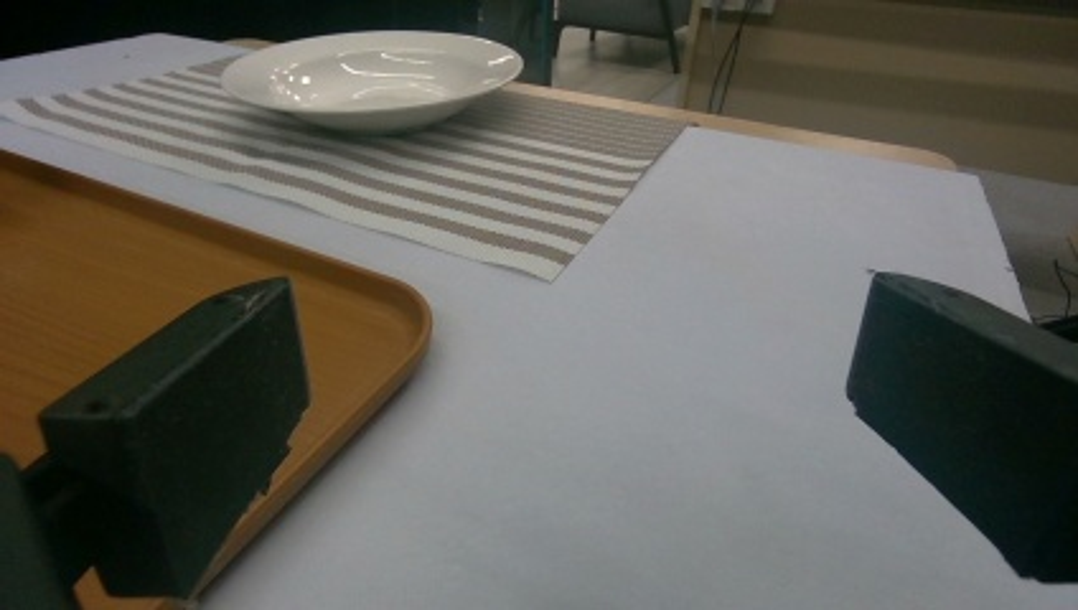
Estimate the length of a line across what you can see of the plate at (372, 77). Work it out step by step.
True span ~ 19.3 cm
Edge pixels: (222, 81), (509, 81)
Apparent span = 509 - 222 = 287 px
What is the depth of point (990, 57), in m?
1.198
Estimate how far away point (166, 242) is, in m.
0.258
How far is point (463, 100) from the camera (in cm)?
35.9
